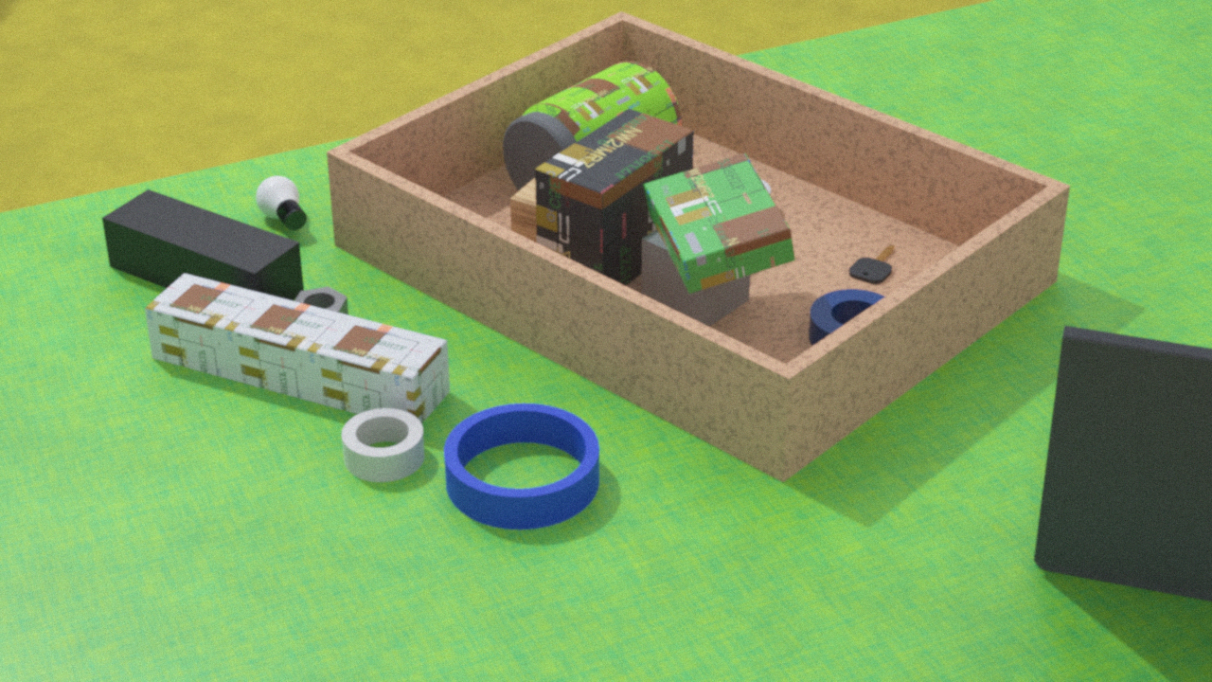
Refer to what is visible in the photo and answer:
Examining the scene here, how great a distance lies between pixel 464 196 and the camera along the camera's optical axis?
150.8 centimetres

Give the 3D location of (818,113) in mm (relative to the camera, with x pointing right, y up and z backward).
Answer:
(152, 163, -1487)

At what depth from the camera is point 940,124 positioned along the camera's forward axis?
5.261 ft

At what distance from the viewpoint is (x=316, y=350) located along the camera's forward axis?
50.31 inches

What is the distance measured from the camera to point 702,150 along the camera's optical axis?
156.4cm

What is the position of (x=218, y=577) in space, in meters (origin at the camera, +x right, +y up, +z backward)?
(-0.217, -0.132, -1.163)

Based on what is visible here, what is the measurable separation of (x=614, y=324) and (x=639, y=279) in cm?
13.9

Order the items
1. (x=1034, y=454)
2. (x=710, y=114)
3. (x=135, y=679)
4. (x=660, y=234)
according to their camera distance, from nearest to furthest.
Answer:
(x=135, y=679)
(x=1034, y=454)
(x=660, y=234)
(x=710, y=114)

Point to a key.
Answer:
[872, 268]

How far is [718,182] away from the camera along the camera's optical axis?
53.22 inches

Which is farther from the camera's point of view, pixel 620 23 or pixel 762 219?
pixel 620 23

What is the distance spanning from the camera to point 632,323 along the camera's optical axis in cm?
126.7

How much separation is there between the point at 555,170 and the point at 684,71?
0.781 feet

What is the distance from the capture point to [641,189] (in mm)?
1380

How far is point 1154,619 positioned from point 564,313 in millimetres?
407

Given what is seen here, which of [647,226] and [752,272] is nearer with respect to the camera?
[752,272]

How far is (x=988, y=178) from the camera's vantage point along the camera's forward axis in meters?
1.406

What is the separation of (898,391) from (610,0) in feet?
6.598

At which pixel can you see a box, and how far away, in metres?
[608, 191], 1.346 metres
